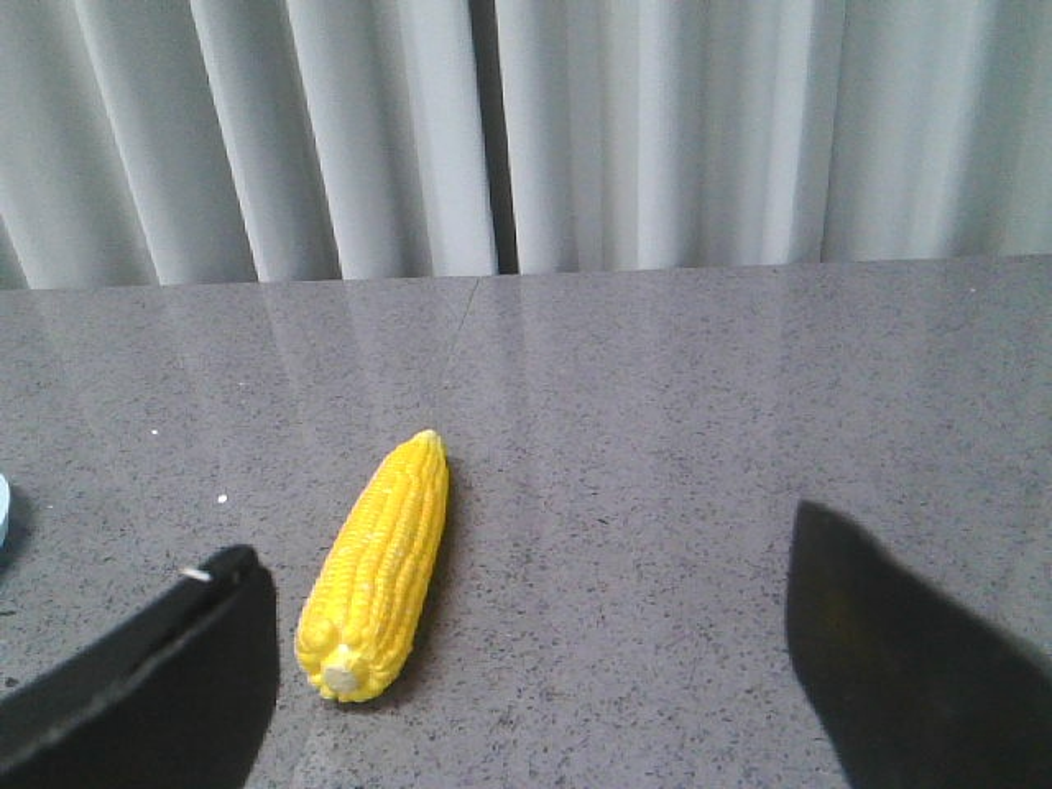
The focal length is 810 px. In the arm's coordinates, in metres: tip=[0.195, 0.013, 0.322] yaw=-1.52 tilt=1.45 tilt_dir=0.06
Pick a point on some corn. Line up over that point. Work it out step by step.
Corn: pixel (382, 564)
Where the gripper would land: below the image
Error right in the image ≈ -0.085 m
Error up in the image ≈ 0.195 m
Image right, in the arm's axes = (cos(yaw), sin(yaw)) = (cos(-1.52), sin(-1.52)) = (0.051, -0.999)
Image up, in the arm's axes = (-sin(yaw), cos(yaw)) = (0.999, 0.051)
Move = error right · image right + error up · image up = -0.085 · (0.051, -0.999) + 0.195 · (0.999, 0.051) = (0.190, 0.095) m
Goal = tip + move = (0.195, 0.013) + (0.190, 0.095) = (0.385, 0.108) m
Length of the move = √(0.190² + 0.095²) = 0.212 m
Lined up before moving (within 0.02 m)? 0.212 ≥ 0.02, so no
